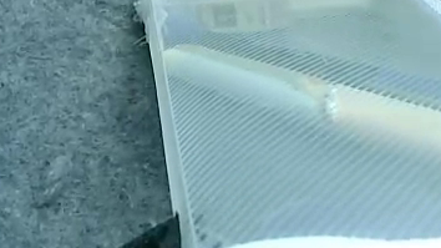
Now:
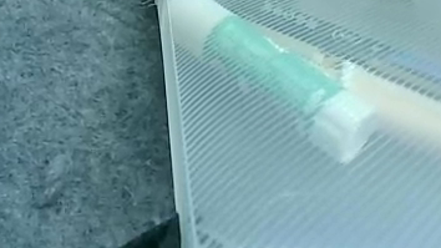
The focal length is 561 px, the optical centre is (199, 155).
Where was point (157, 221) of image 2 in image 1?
[153, 223]
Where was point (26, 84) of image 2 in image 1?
[29, 87]
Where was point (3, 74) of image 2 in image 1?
[7, 77]
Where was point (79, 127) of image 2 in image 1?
[79, 130]
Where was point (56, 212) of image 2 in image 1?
[55, 212]
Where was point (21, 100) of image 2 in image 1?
[24, 102]
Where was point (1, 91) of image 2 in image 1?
[5, 94]
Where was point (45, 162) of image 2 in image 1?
[45, 163]
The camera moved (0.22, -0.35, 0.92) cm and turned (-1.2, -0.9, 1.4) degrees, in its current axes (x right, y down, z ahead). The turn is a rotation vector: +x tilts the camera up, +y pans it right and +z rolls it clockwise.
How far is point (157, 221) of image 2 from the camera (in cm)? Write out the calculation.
In image 1: (153, 223)
Lens distortion: small
With the camera's turn undone = (153, 223) rotated by (1.2, 0.9, -1.4) degrees = (163, 212)
Disparity in y = 212 - 221 = -9 px, too small to triangulate
Depth ≈ 25.8 cm
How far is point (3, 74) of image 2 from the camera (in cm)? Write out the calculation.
In image 1: (7, 77)
Lens distortion: small
With the camera's turn undone = (7, 77) rotated by (1.2, 0.9, -1.4) degrees = (14, 70)
Disparity in x = 14 - 3 = 11 px
Pixels from centre = 14 - 199 = -185 px
Depth = (focal length × move right - pixels from centre × move ahead) / disparity = (561 × 0.22 - (-185) × 0.92) / 11 = (123.42 - (-170.2)) / 11 = 293.62 / 11 = 26.7 cm
